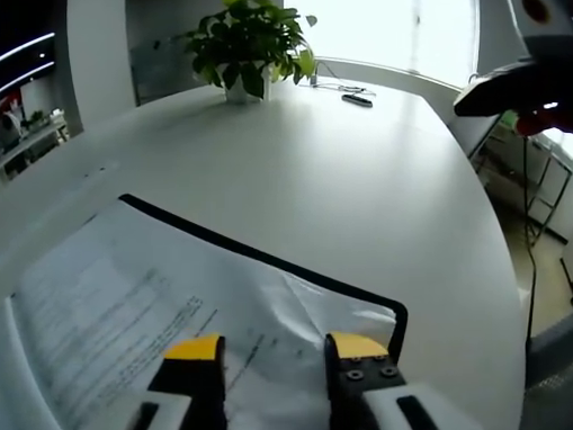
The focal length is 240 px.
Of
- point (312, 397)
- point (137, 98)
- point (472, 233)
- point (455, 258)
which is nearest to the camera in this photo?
point (312, 397)

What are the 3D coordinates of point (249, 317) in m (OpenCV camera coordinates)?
(-0.021, 0.059, 0.126)

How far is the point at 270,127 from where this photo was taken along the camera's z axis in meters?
0.423

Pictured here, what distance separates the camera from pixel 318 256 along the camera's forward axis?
0.178 metres

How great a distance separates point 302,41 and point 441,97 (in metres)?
1.738

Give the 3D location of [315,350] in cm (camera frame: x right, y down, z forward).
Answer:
(1.6, 7.1, 10.9)

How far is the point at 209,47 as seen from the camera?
0.498 meters

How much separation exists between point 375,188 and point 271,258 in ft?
0.513

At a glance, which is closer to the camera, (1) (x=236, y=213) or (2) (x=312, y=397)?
(2) (x=312, y=397)

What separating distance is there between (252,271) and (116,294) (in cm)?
10.3

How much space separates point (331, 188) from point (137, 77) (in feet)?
11.761

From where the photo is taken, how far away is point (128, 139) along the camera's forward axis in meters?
0.435

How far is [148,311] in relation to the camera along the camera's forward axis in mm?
124

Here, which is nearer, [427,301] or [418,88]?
[427,301]

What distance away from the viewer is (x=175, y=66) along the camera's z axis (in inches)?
88.45

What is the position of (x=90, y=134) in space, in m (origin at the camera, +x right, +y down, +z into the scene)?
(-0.647, -0.285, 0.558)

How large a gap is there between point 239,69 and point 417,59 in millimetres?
1905

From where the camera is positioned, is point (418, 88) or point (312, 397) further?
point (418, 88)

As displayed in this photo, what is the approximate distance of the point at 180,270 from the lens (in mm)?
154

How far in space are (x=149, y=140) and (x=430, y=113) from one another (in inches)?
37.42

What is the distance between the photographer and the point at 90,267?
0.480ft

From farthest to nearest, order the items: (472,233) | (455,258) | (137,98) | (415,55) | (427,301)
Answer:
(137,98), (415,55), (472,233), (455,258), (427,301)

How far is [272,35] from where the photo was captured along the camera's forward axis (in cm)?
45.2
